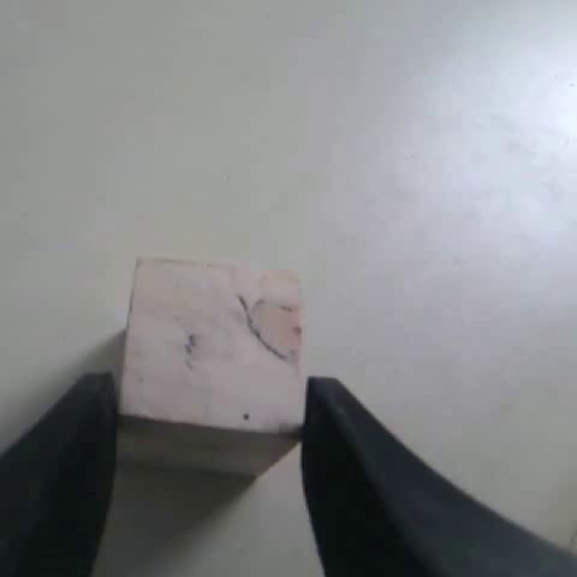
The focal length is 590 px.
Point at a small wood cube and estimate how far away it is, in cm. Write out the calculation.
Position in the image: (213, 385)
Opposite edges: (126, 358), (301, 377)
Size in pixels = sqrt((301 - 126)^2 + (377 - 358)^2) = 176 px
True size ≈ 3.4 cm
Depth = focal length * true size / size in pixels = 590 * 3.4 / 176 = 11.4 cm
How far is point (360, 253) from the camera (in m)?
0.195
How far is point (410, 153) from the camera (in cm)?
22.3
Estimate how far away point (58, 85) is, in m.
0.213
